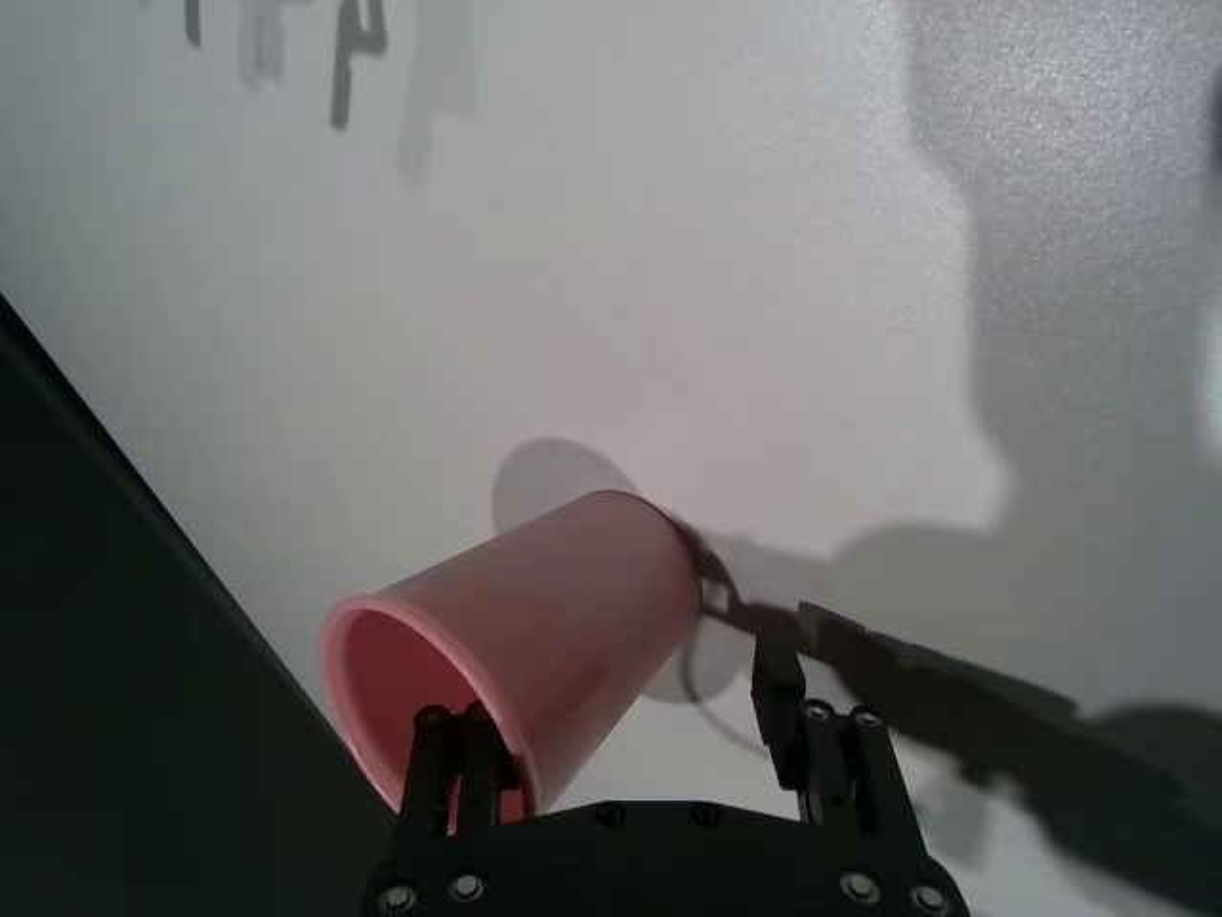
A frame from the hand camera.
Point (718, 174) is 0.0 cm above the table.
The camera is 15.9 cm above the table.
